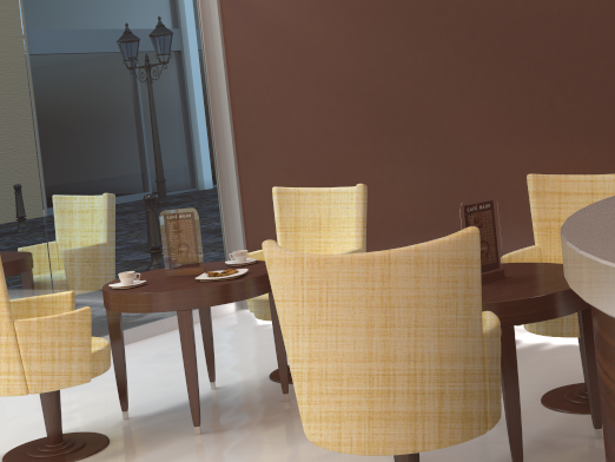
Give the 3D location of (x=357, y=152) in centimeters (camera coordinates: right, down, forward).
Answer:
(34, -54, 711)

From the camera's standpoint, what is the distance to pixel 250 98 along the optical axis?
303 inches

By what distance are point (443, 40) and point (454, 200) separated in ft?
3.34

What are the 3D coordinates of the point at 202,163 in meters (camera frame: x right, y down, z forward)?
(-0.78, -0.50, 7.74)

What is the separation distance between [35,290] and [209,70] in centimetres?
214

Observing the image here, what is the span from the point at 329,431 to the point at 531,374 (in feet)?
7.26

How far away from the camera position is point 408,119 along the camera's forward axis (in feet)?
22.2

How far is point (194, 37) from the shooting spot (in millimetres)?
7687

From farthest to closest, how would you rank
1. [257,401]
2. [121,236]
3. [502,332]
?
[121,236]
[257,401]
[502,332]

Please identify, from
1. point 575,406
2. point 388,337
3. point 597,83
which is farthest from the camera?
point 597,83

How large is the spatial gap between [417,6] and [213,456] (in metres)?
3.30

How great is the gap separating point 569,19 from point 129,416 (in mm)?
3221

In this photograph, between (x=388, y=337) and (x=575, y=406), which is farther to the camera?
(x=575, y=406)

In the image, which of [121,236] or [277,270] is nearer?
[277,270]

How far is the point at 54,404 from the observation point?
490 cm

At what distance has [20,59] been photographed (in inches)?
259

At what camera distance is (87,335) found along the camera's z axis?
15.3 ft

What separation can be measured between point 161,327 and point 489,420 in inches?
172

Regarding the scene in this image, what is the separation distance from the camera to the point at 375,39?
6.86m

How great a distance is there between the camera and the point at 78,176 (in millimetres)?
6909

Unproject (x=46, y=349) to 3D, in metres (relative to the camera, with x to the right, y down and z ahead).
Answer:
(-1.11, 0.50, 4.57)

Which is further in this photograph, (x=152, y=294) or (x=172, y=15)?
(x=172, y=15)

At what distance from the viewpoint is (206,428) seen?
5.02m
